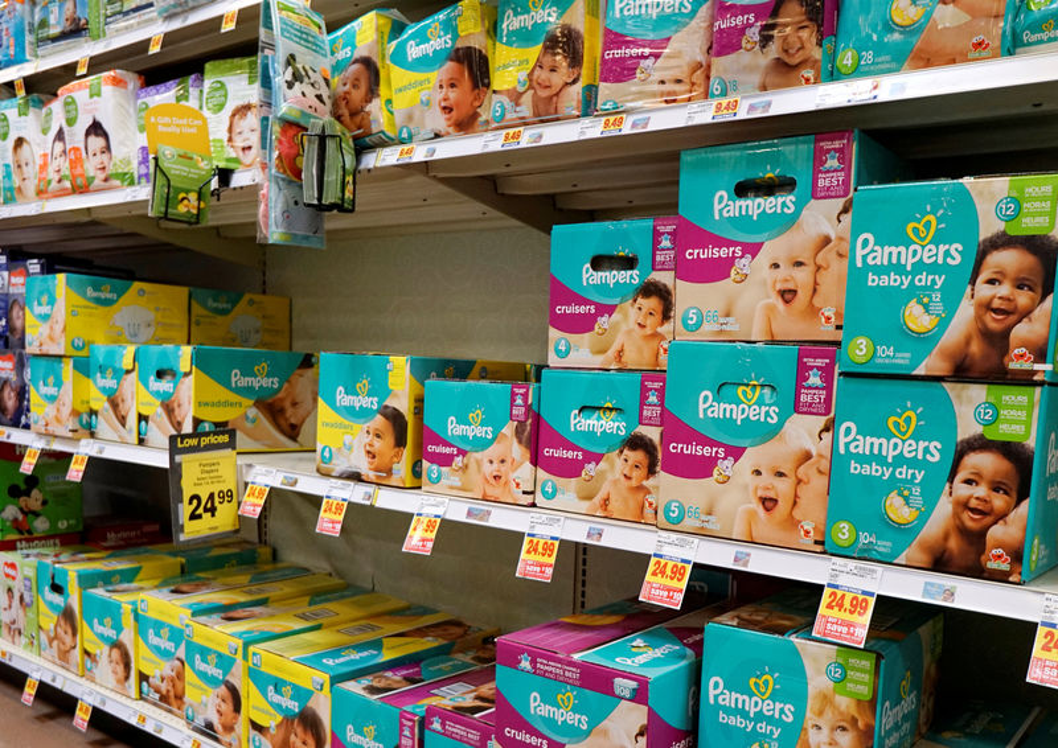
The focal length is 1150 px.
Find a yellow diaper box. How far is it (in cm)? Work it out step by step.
Position in the image: (385, 411)
Opposite edges: (316, 451), (523, 364)
Size in pixels = √((523 − 316)² + (451 − 364)²) = 225 px
Physical size ≈ 34.6 cm
Distance from the camera = focal length × physical size / size in pixels = 1150 × 34.6 / 225 = 176.8 cm
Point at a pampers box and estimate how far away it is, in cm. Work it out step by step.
Position in the image: (769, 234)
Opposite edges: (700, 337), (843, 131)
Size in pixels = √((843 − 700)² + (337 − 131)²) = 251 px
Physical size ≈ 30.5 cm
Distance from the camera = focal length × physical size / size in pixels = 1150 × 30.5 / 251 = 139.7 cm
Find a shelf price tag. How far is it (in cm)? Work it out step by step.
Position in the image: (204, 484)
Opposite edges: (203, 431), (204, 537)
Size in pixels = √((204 − 203)² + (537 − 431)²) = 106 px
Physical size ≈ 17.7 cm
Distance from the camera = focal length × physical size / size in pixels = 1150 × 17.7 / 106 = 192.0 cm
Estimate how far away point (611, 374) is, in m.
1.533
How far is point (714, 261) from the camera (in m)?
1.431
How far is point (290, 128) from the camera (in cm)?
176.7
